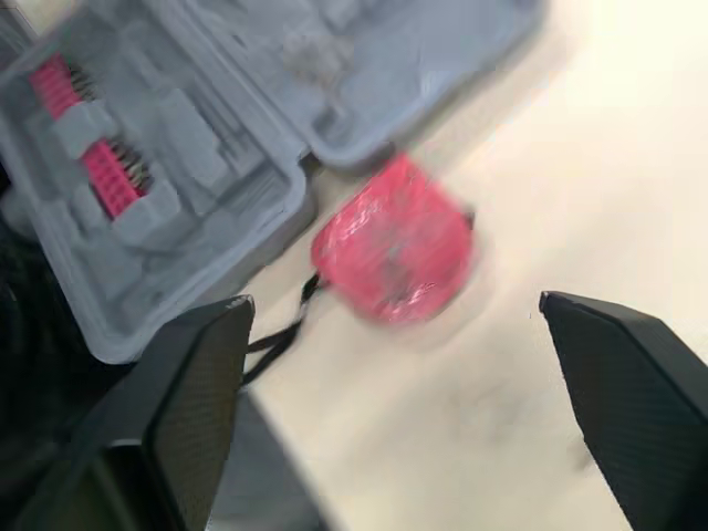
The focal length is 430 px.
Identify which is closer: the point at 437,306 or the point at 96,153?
the point at 437,306

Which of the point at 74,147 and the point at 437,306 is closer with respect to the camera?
the point at 437,306

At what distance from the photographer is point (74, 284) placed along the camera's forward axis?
0.685 feet

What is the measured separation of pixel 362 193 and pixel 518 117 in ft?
0.291

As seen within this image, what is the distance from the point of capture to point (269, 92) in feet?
0.738

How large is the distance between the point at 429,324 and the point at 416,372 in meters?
0.022

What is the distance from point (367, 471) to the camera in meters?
0.182

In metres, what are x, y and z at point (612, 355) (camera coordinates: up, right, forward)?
(-0.016, 0.045, 0.075)

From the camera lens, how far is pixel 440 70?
208 millimetres

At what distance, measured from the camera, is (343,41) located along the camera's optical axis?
230mm

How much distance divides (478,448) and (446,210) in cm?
9.7

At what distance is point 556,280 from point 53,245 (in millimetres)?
242

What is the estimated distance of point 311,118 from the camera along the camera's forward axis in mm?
218

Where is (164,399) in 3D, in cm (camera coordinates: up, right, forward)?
(-1.9, -2.7, 6.1)

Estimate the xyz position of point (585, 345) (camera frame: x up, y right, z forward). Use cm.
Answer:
(-1.6, 4.5, 8.5)

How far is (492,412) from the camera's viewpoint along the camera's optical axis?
175 mm

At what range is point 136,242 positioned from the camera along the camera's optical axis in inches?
8.52

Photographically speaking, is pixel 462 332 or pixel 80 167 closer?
pixel 462 332

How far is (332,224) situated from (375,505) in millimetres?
119

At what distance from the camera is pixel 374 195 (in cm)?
18.7

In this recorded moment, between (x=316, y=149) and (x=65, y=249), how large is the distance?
0.139 meters
